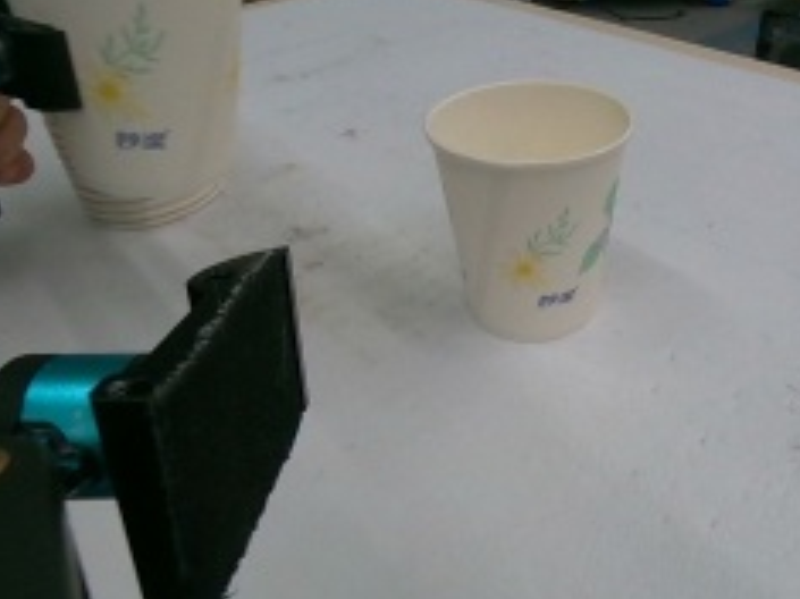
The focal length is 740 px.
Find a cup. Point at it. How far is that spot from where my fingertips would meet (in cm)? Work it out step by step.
Where the fingertips would meet: pixel (558, 375), depth ≈ 11.2 cm
Cup: pixel (529, 137), depth ≈ 28.9 cm
Forward = object depth - fingertip depth = 28.9 - 11.2 = 17.7 cm
Right of the fingertips ≈ 0.3 cm
Down from the fingertips ≈ -8.3 cm
Distance = √(forward² + right² + down²) = √(17.7² + 0.3² + (-8.3)²) = 19.6 cm
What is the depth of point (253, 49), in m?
0.58
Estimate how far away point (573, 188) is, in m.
0.24
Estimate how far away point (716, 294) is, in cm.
30.7
